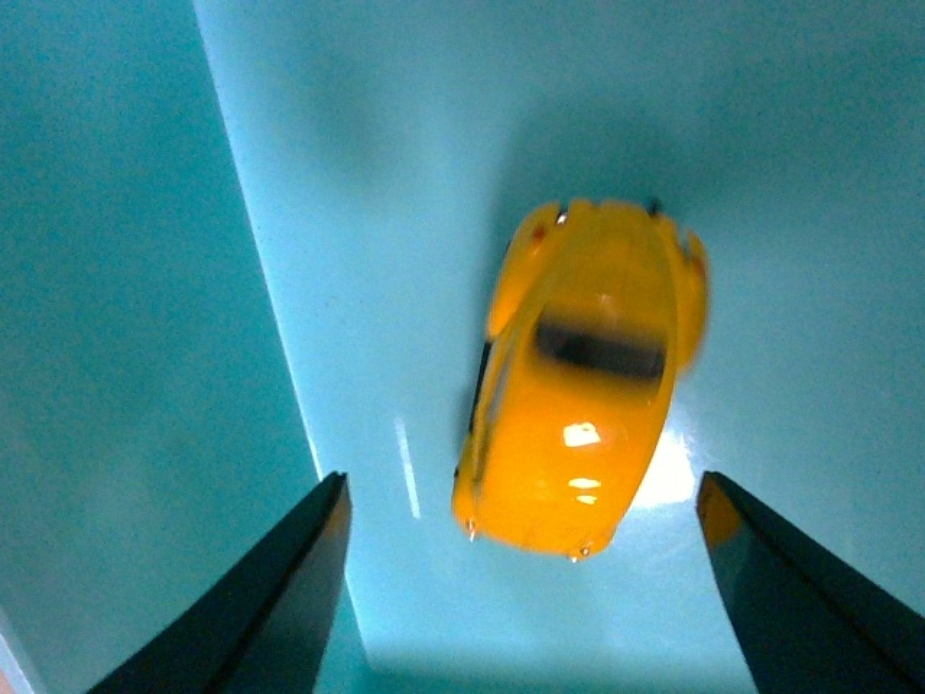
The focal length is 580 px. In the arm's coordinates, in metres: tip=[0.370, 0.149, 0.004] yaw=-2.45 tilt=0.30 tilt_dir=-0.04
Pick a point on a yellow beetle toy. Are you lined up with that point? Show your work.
Yellow beetle toy: pixel (581, 379)
Spot straight below the gripper: (522, 439)
Offset right in the picture ≈ 0.010 m
Offset up in the picture ≈ 0.012 m
Picture right, in the arm's axes = (cos(yaw), sin(yaw)) = (cos(-2.45), sin(-2.45)) = (-0.770, -0.638)
Picture up, in the arm's axes = (-sin(yaw), cos(yaw)) = (0.638, -0.770)
Move = offset right × picture right + offset up × picture up = 0.010 × (-0.770, -0.638) + 0.012 × (0.638, -0.770) = (0.000, -0.016) m
New position = tip + move = (0.370, 0.149) + (0.000, -0.016) = (0.370, 0.133) m
Length of the move = √(0.000² + (-0.016)²) = 0.016 m
Lined up (within 0.02 m)? 0.016 < 0.02, so yes
